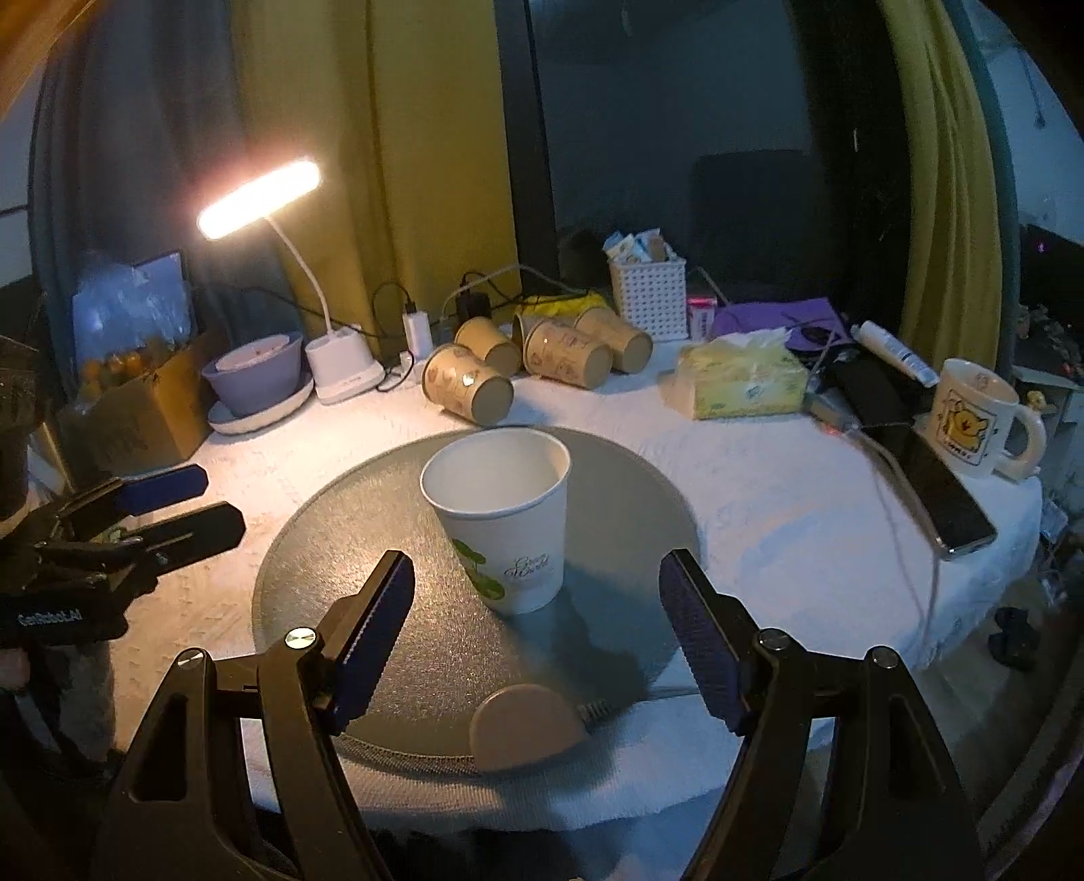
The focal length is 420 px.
the white paper cup @ [494, 487] longest dimension (cm): 9.6
Distance (the desk lamp @ [340, 359], the purple bowl @ [254, 387]) (cm): 13.3
viewer distance to the desk lamp (cm): 54.0
the purple bowl @ [254, 387] compared to the white paper cup @ [494, 487], nearer: white paper cup
